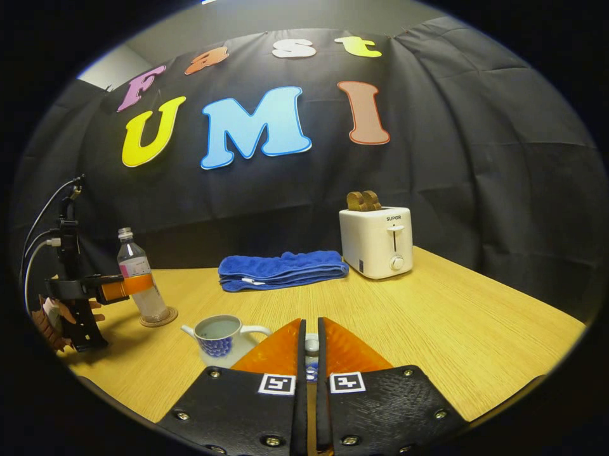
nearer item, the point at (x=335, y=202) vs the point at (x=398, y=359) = the point at (x=398, y=359)
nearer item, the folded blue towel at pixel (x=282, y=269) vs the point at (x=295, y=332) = the point at (x=295, y=332)
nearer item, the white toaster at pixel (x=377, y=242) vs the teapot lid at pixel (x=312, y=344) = the teapot lid
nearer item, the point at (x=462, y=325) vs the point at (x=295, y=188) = the point at (x=462, y=325)
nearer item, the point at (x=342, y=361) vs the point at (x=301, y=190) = the point at (x=342, y=361)
